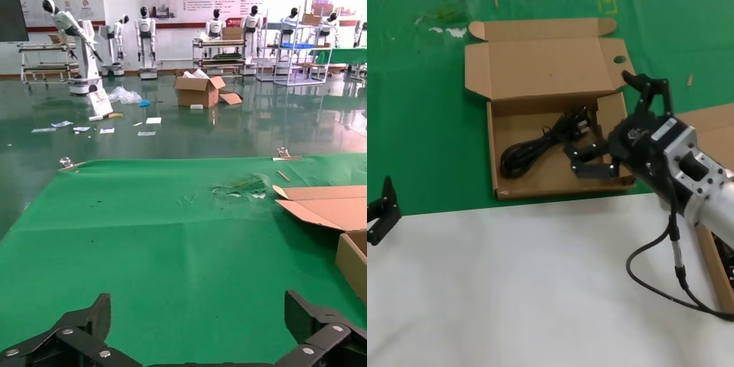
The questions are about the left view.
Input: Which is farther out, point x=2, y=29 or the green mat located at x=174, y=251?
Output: point x=2, y=29
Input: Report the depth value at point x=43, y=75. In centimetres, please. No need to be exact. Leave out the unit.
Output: 554
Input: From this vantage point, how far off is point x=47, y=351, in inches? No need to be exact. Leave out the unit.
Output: 5
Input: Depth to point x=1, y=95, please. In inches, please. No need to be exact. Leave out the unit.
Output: 190
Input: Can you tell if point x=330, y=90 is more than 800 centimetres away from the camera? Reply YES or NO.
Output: NO
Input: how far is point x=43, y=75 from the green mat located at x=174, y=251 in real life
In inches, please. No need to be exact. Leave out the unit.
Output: 239
